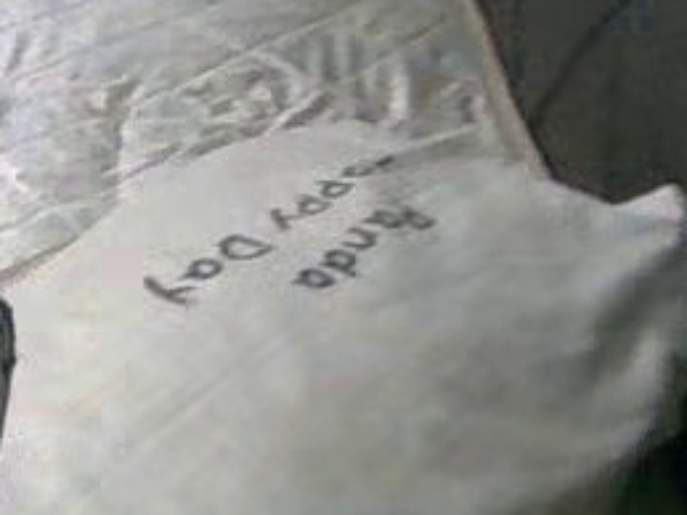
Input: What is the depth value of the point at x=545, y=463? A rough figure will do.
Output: 42 cm
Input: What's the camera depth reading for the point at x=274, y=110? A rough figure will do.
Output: 89 cm
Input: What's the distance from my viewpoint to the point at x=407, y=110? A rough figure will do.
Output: 89 cm
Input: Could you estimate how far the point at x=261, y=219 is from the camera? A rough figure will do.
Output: 48 cm
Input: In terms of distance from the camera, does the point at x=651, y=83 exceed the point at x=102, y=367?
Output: yes
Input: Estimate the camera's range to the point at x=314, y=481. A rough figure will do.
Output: 37 cm
